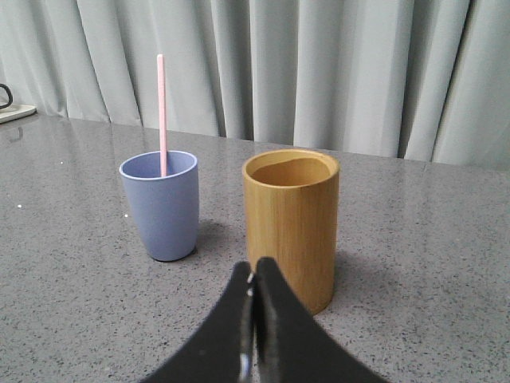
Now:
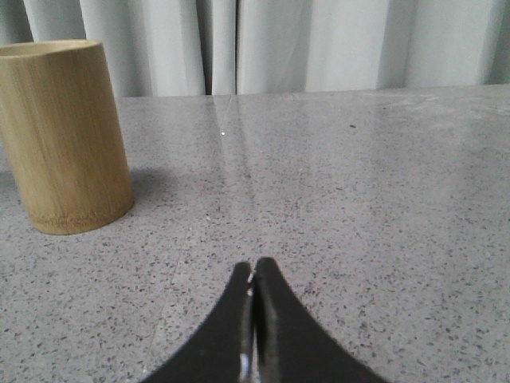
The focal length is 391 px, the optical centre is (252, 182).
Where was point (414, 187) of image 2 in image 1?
out of view
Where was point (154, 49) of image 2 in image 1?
[355, 109]
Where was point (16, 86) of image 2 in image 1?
[273, 209]
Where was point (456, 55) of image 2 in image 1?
out of view
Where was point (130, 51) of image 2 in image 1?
[331, 107]
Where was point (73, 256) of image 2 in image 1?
hidden
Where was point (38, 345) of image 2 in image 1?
out of view
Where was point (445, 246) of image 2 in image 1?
out of view
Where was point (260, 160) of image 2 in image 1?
[460, 271]
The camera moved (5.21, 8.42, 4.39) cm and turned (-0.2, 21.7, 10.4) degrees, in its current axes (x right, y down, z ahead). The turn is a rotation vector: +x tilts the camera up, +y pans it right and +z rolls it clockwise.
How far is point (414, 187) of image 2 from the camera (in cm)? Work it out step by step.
In image 1: out of view, so can't triangulate
Estimated depth ≈ 33.6 cm
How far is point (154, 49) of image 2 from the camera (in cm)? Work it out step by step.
In image 1: (355, 109)
Lens distortion: small
Corrected for the turn = (355, 109) rotated by (0.2, -21.7, -10.4) degrees = (191, 105)
Parallax in y = 105 - 49 = 56 px
Pixels from centre = 105 - 182 = -77 px
Depth = (focal length · move down - pixels from centre · move ahead) / parallax = (391 · 8.42 - (-77) · 4.39) / 56 = (3292.22 - (-338.03)) / 56 = 3630.25 / 56 = 64.8 cm
